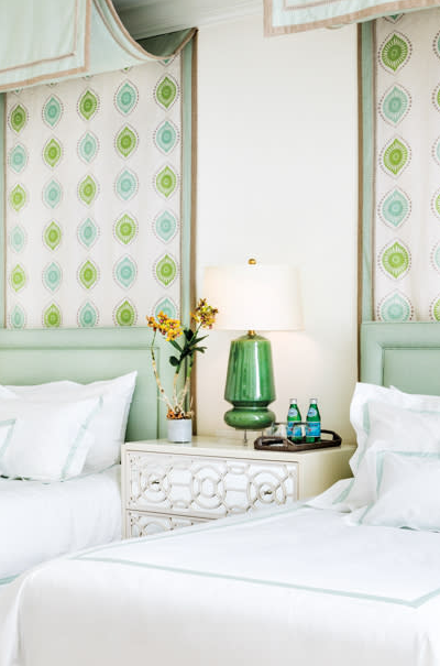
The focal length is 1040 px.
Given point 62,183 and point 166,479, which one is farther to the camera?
point 62,183

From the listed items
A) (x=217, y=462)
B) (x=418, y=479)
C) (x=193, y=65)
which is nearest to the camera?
(x=418, y=479)

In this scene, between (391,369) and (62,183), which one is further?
(62,183)

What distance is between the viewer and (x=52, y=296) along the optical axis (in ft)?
16.4

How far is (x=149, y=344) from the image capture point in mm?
4510

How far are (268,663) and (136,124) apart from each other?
10.5ft

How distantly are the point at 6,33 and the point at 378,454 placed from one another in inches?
91.7

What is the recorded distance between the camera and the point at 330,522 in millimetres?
2968

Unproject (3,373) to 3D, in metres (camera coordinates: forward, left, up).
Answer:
(5.02, 1.05, -0.20)

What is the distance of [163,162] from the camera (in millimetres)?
4610

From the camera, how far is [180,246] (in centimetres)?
453

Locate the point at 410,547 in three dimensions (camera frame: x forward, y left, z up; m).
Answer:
(2.58, -0.47, -0.53)

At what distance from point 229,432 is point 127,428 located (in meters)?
0.48

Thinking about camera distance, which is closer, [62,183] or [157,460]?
[157,460]

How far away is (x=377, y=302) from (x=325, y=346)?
11.0 inches

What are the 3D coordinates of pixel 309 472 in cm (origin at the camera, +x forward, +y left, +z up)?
(359, -31, -48)

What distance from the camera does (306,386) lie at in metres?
4.16

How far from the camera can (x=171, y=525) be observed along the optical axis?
3871mm

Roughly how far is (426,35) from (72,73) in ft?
4.32

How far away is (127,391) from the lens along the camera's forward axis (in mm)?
4413

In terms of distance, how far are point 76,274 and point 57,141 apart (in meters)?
0.64

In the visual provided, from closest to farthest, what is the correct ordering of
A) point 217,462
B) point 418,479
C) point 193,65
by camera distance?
point 418,479
point 217,462
point 193,65

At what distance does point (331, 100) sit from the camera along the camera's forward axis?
4123 mm
